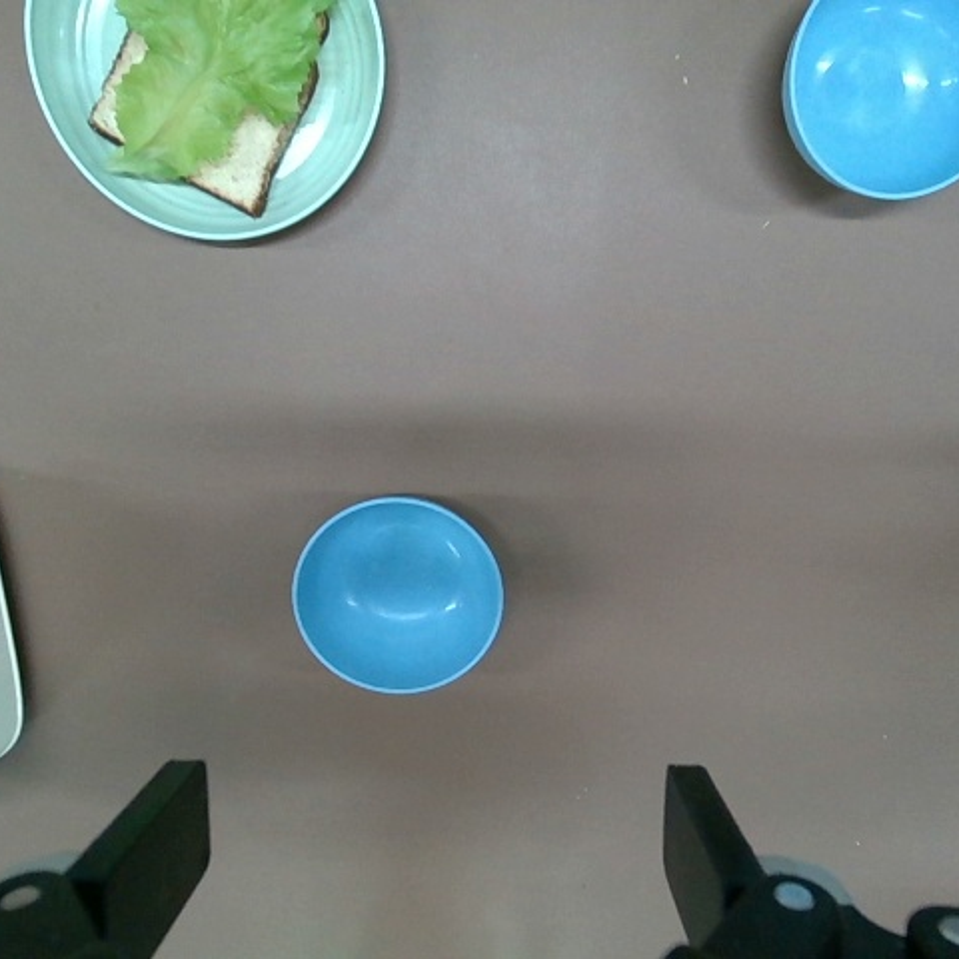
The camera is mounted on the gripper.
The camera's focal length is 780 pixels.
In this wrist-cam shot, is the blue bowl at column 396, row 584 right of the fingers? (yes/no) no
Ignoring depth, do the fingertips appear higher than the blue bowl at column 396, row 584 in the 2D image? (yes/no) no
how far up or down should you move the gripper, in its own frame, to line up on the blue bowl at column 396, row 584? 36 millimeters down
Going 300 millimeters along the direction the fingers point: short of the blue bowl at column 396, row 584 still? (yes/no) yes
